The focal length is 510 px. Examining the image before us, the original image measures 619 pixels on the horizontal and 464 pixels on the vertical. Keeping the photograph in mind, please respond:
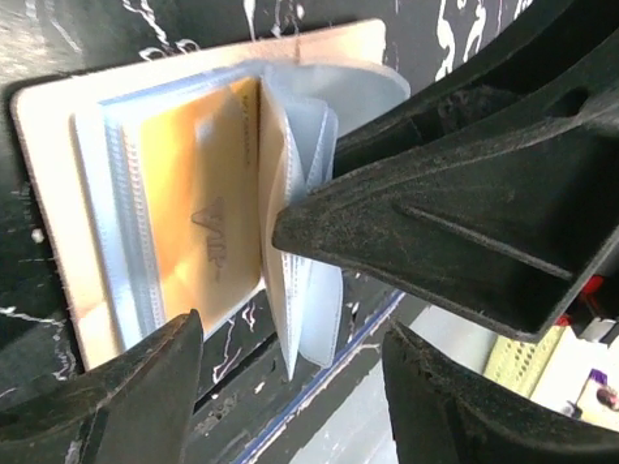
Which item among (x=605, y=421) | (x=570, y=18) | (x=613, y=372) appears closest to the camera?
(x=570, y=18)

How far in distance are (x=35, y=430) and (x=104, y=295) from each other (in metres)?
0.10

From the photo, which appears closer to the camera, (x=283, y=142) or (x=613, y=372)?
(x=283, y=142)

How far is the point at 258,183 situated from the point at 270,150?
29 millimetres

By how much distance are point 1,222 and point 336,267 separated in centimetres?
9.4

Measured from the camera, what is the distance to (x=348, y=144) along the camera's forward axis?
15.4 cm

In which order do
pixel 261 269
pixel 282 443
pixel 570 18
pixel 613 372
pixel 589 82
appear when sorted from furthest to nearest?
1. pixel 613 372
2. pixel 282 443
3. pixel 261 269
4. pixel 570 18
5. pixel 589 82

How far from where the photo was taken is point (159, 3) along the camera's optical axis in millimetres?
143

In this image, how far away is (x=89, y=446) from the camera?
66 mm

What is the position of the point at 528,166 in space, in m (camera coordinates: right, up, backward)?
(0.054, 0.016, -0.128)

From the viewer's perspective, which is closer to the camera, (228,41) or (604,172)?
(604,172)

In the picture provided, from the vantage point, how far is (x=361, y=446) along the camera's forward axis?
1.496 ft

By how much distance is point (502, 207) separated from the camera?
0.14m

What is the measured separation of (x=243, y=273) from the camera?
0.651 ft

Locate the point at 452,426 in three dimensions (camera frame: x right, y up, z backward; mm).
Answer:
(22, -30, -78)

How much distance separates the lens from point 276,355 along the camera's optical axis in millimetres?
275

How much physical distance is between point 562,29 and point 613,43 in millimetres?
28

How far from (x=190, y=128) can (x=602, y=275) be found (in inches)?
4.80

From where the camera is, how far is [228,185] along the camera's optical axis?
0.17m

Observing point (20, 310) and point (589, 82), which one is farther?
point (20, 310)

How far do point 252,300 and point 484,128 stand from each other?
139mm

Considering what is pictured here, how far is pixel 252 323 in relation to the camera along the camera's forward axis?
0.783 feet

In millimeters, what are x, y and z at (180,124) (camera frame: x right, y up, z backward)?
(-37, 31, -148)
